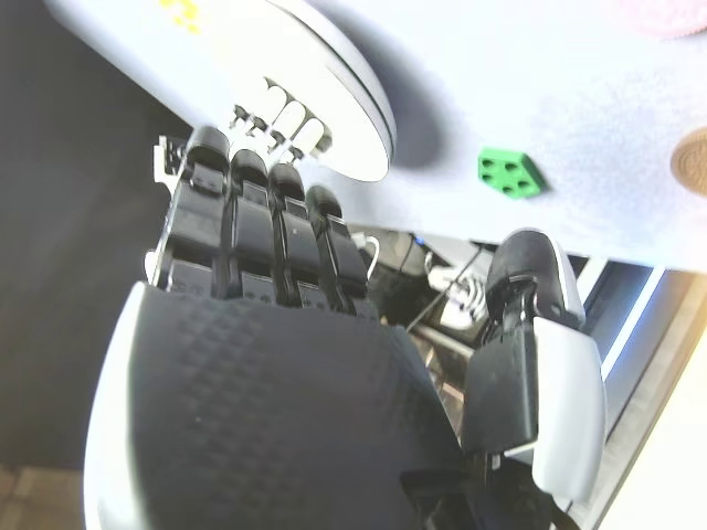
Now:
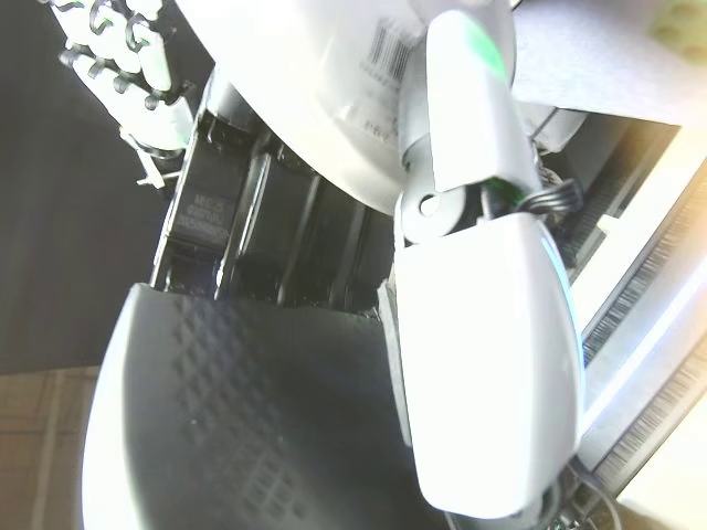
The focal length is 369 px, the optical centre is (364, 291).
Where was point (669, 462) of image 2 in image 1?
out of view
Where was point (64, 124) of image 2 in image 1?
[84, 222]
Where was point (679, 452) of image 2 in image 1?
out of view
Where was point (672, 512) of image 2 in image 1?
out of view
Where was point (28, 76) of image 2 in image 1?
[68, 183]
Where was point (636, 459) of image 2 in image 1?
out of view
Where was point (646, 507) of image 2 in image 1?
out of view
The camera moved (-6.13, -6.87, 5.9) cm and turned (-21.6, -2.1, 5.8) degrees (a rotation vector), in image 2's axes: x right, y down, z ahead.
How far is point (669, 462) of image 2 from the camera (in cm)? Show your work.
Same point in image 1: out of view, so can't triangulate
Depth by eye ≈ 39.1 cm
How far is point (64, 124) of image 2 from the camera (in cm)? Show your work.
Same point in image 1: (84, 222)
Lens distortion: too large to triangulate
Depth by eye ≈ 65.2 cm
